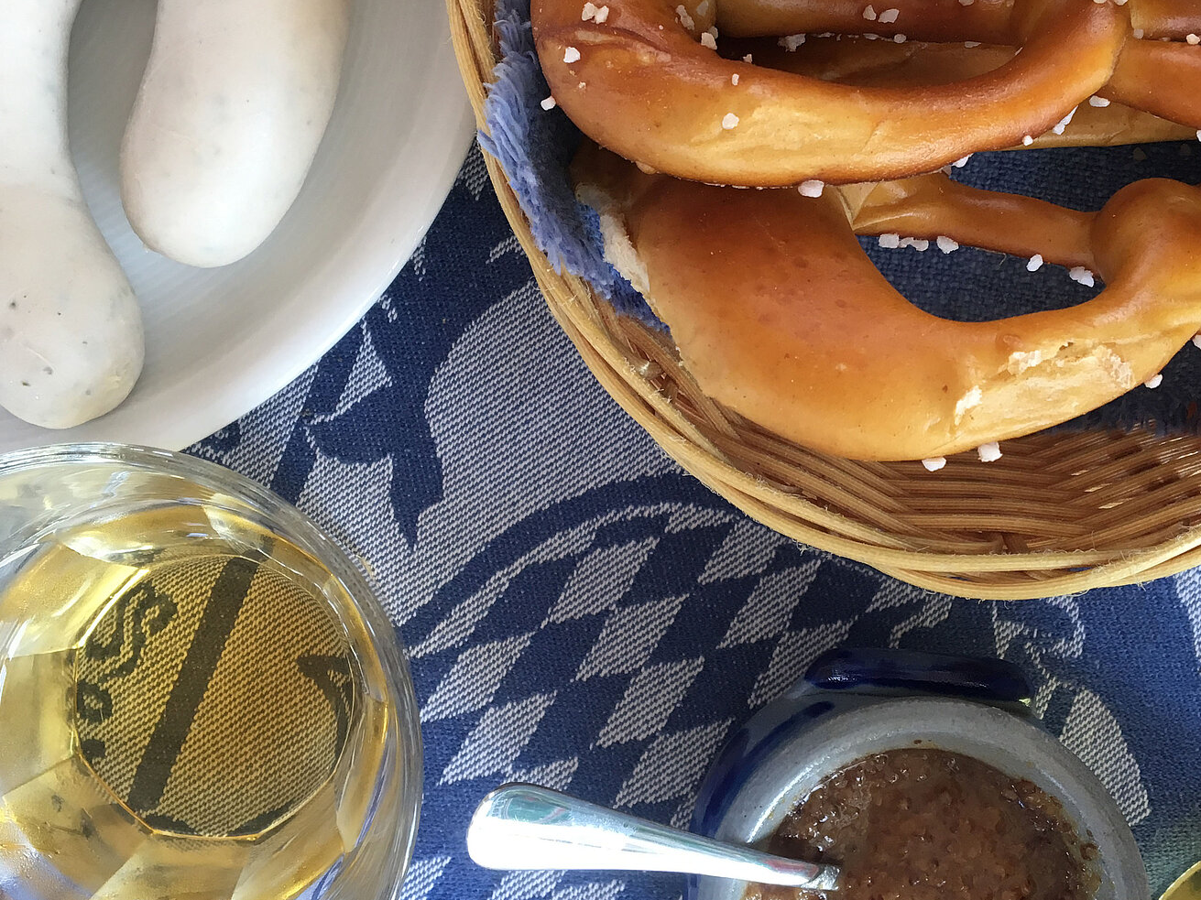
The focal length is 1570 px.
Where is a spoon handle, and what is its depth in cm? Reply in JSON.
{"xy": [616, 840], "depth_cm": 27.4}
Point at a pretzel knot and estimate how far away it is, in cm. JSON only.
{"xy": [1030, 33], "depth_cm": 23.4}
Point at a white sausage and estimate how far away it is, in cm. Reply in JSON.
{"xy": [11, 106], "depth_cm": 28.1}
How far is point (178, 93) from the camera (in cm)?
27.5
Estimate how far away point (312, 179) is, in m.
0.292
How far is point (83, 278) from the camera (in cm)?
28.1
